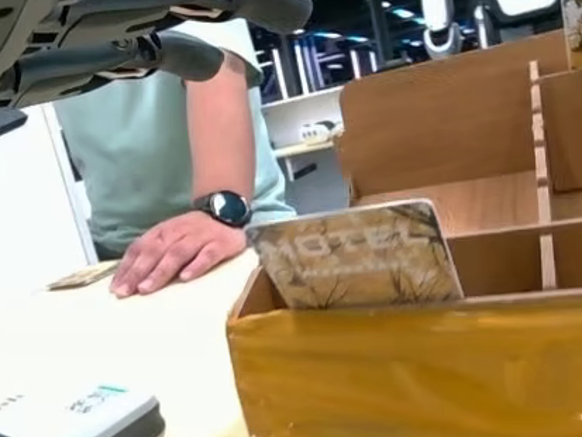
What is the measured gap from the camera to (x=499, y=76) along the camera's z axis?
0.876 ft

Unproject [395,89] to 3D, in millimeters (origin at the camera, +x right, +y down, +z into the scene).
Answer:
(48, -59, 283)

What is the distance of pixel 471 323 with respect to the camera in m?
0.154

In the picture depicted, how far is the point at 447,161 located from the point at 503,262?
11.3cm

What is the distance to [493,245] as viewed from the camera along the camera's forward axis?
0.177 metres

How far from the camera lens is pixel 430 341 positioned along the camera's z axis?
15.9cm

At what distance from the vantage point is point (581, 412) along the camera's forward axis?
5.85 inches

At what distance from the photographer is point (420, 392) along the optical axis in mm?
164

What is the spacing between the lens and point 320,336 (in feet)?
0.565

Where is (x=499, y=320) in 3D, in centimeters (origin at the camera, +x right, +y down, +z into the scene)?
(5.2, 2.6, 15.2)

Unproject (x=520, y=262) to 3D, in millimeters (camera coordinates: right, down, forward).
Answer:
(67, 13, 176)

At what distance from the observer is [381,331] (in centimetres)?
16.4

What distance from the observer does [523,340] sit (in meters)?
0.150

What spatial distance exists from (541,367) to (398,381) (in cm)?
3.8
